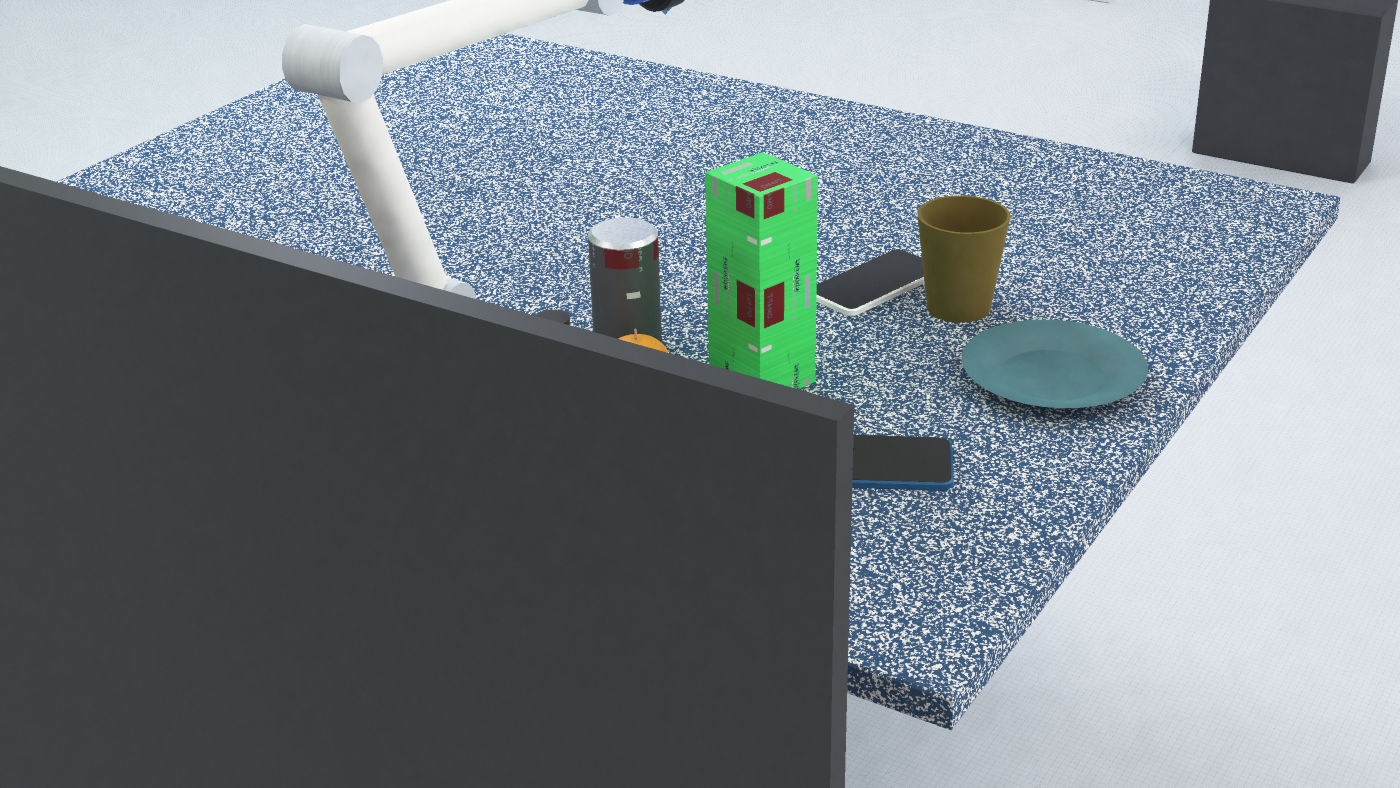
In the actual world, the plate located at (1054, 363) is how far from the can located at (625, 278) in m? Answer in JSON.
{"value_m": 0.41}
Distance between the spot at (907, 348) and the spot at (973, 201) please
I need it in m. Answer in JSON.
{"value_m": 0.17}
Give me the depth of the box located at (762, 269). I need it in m. Answer in JSON.
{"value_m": 1.65}
How far from the cup located at (961, 255) is the box located at (762, 269) in m? Answer in JSON.
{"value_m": 0.25}
Determine the distance from the spot at (699, 269) to the spot at (704, 228). I need it in m. Answer in JSON.
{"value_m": 0.10}
How long would a straight line from the spot at (699, 259) to the spot at (945, 455) be in m? Answer in JSON.
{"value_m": 0.46}
